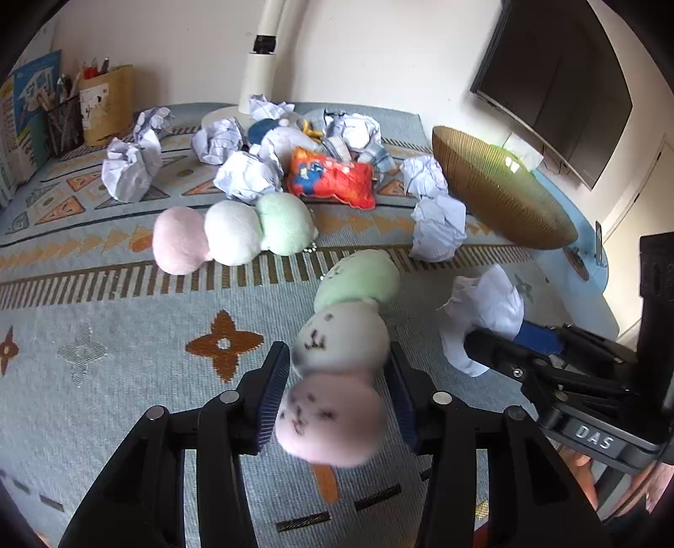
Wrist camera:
sensor-to-red pouch at [333, 177] distance: 21 centimetres
point-to-point distance the spot at [159, 352]–the gold bowl at [497, 190]: 31 centimetres
the gold bowl at [497, 190] depth estimate: 22 centimetres
nearer of the spot at [342, 462] and the plush skewer toy at [341, 337]: The spot at [342, 462]
